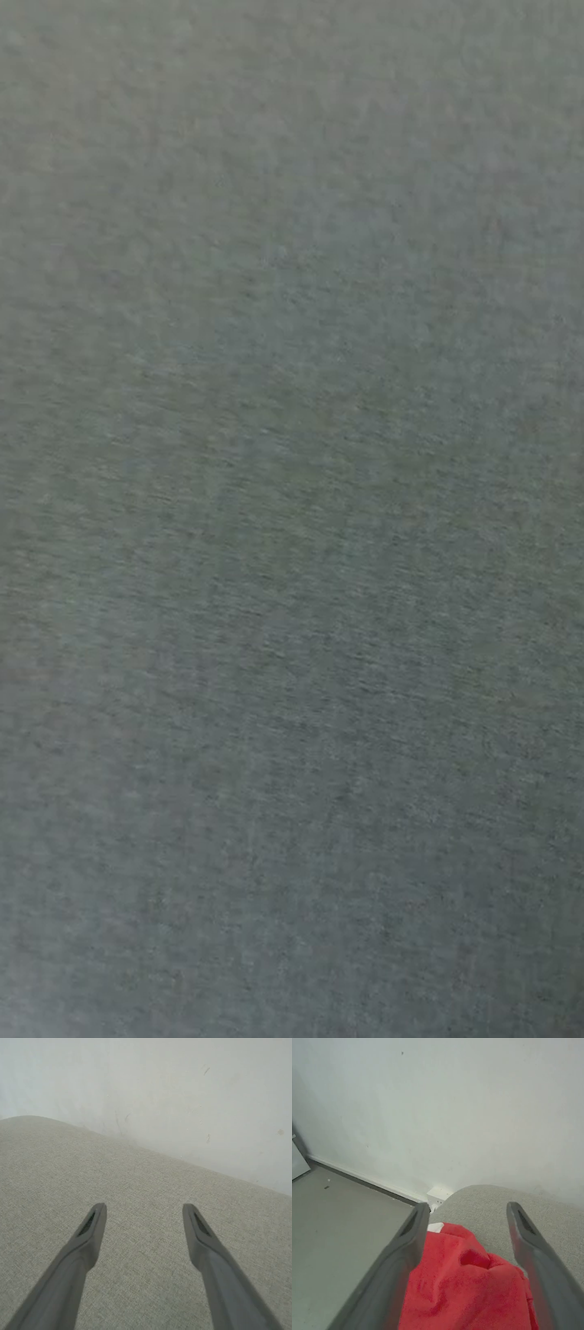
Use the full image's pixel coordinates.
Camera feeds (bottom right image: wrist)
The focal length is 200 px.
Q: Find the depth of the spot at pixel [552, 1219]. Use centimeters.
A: 31.0 centimeters.
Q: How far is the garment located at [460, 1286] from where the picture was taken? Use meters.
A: 0.167 meters.
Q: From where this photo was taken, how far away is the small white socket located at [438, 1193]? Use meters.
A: 0.775 meters.
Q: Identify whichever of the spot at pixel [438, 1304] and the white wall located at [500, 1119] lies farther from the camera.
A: The white wall located at [500, 1119].
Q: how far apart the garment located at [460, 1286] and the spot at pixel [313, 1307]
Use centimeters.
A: 84.7 centimeters.
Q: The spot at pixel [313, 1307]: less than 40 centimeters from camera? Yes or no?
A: No.
